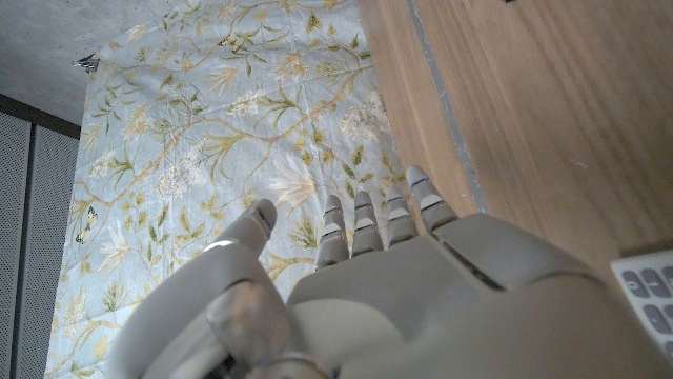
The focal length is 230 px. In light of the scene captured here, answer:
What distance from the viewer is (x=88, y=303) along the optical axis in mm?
504

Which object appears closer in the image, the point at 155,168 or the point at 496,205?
the point at 496,205

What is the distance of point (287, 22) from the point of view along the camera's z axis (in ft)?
2.10

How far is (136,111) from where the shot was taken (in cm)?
64.2

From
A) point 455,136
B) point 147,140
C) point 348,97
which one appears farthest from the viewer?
point 147,140

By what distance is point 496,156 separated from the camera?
0.18 m

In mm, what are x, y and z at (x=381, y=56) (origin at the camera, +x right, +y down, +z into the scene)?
(99, -254, 466)

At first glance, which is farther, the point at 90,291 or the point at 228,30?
the point at 228,30

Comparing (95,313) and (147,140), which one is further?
(147,140)

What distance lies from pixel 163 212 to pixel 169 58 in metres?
0.47

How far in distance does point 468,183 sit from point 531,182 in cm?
8.2

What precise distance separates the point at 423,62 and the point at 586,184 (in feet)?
0.69

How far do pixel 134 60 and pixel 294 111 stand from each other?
624mm

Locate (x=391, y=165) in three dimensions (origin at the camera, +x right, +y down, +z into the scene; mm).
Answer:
(126, -57, 488)

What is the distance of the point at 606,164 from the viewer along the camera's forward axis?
10.5cm

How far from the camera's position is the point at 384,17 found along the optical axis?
384 mm

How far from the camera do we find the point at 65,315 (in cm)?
52.0

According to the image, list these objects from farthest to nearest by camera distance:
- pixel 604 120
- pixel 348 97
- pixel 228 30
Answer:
1. pixel 228 30
2. pixel 348 97
3. pixel 604 120

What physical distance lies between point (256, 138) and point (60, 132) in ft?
4.81

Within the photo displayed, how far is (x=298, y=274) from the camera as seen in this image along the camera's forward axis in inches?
16.74

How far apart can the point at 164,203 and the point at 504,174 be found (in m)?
0.60

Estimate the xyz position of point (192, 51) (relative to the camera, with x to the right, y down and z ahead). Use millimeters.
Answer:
(-409, -391, 691)

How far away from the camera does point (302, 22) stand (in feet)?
2.06
